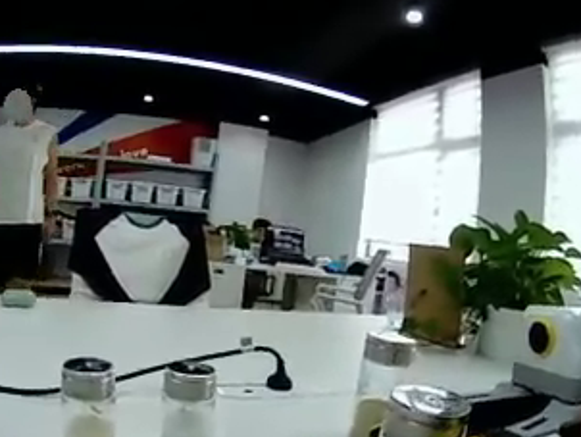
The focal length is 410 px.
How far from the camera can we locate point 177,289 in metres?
1.212

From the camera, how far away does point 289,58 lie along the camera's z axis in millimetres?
3859

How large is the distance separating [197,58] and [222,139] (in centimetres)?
181.6

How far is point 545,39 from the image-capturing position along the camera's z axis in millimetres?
2284

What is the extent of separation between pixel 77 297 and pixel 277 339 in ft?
1.978

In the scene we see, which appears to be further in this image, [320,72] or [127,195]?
[127,195]

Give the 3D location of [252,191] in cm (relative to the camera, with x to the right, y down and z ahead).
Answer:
(-47.8, -35.2, 523.1)

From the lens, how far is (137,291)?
112.9cm

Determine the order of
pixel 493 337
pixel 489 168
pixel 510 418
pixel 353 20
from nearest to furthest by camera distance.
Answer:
pixel 510 418, pixel 493 337, pixel 489 168, pixel 353 20

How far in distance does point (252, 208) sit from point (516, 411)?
16.473 feet

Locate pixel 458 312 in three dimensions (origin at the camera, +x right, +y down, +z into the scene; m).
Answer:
(0.416, 0.213, 0.913)

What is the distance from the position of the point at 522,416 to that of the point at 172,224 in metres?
1.221

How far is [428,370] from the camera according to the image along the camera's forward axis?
2.277ft

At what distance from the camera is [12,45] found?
2.698 meters

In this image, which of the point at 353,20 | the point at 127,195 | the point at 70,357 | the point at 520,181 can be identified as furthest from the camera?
the point at 127,195

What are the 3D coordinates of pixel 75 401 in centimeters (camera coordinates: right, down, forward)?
(-16.2, 13.3, 25.2)

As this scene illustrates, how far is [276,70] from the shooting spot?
161.85 inches

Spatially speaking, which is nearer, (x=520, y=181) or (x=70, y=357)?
(x=70, y=357)

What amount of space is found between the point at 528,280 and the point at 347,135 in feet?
13.960

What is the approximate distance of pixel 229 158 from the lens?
5144mm

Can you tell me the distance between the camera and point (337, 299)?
2704 mm

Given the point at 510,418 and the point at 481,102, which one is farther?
the point at 481,102

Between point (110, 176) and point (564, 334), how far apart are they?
198.64 inches
